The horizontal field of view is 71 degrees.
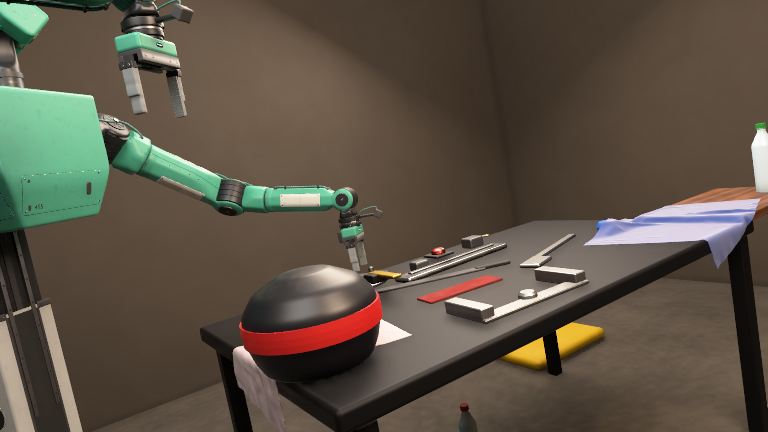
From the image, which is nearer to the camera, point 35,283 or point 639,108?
point 35,283

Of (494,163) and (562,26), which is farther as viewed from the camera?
(494,163)

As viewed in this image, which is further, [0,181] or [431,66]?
[431,66]

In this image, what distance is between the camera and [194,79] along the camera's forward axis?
10.856ft

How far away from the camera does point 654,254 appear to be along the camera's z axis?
1.596 meters

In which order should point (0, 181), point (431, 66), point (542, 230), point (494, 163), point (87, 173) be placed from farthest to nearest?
point (494, 163) > point (431, 66) > point (542, 230) > point (87, 173) > point (0, 181)

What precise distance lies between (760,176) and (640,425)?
1071mm

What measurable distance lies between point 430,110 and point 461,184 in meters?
0.659

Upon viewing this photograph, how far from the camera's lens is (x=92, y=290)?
9.823 feet

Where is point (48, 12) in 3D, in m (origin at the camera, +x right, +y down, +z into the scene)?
(-1.797, -1.090, 2.900)

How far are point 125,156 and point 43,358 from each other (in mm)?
557

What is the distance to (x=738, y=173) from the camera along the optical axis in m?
3.245

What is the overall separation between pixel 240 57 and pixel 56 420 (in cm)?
260.2

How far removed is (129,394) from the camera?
308.8 cm

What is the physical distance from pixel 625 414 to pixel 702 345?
0.774 m

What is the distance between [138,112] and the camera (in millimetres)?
894

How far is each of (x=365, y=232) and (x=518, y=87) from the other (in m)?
1.798

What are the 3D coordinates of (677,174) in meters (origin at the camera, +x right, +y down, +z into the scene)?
(1.923, -0.272, 3.547)

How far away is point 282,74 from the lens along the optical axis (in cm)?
362.1

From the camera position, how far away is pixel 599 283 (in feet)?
4.642

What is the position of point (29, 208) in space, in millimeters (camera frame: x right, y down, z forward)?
(-755, -16, 1153)

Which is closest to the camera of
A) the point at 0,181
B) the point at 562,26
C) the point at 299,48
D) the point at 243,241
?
the point at 0,181

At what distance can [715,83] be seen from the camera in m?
3.244
